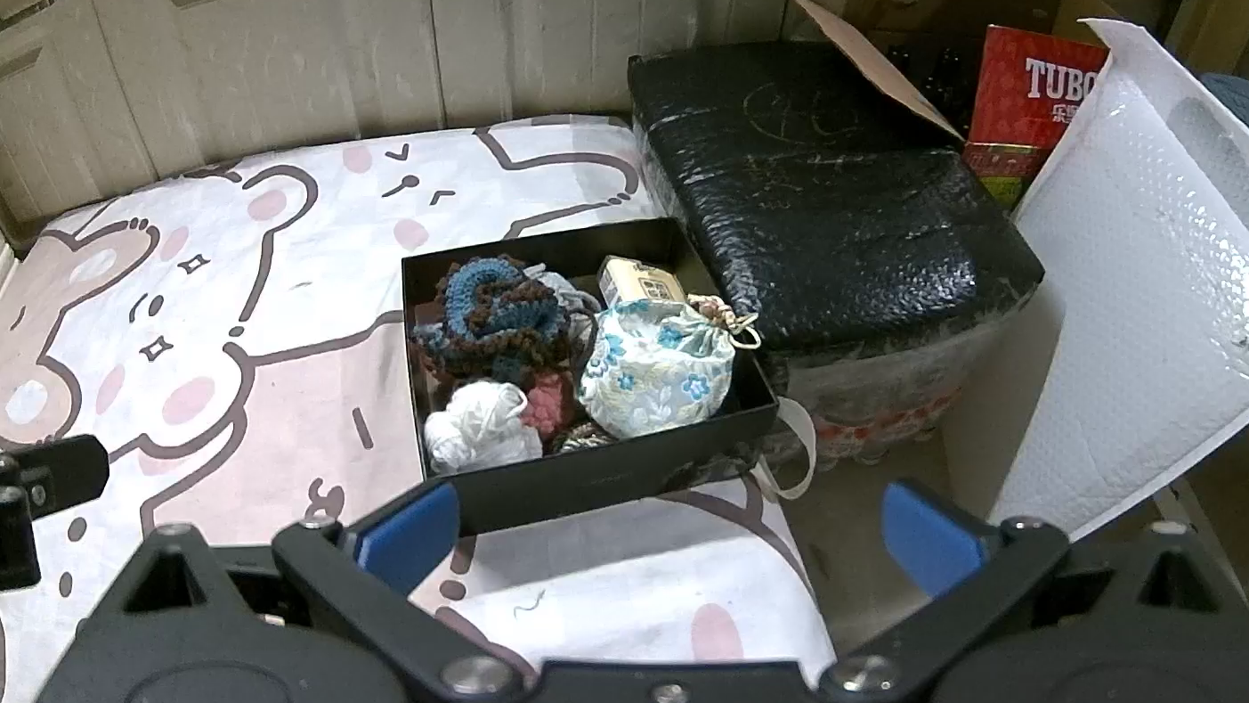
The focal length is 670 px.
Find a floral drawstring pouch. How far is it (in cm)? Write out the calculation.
Position in the image: (663, 371)
Endpoints: (584, 368), (731, 368)
Span in pixels = 731 - 584 = 147 px
Real span ~ 8.3 cm
Distance = focal length * real span / span in pixels = 670 * 8.3 / 147 = 37.8 cm
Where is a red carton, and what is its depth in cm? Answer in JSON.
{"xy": [1033, 104], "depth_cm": 51.4}
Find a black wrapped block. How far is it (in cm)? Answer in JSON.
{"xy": [823, 184], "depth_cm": 47.5}
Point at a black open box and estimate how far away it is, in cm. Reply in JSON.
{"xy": [592, 483], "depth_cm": 35.8}
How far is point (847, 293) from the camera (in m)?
0.42
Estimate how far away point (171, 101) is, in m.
0.50
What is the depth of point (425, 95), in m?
0.59
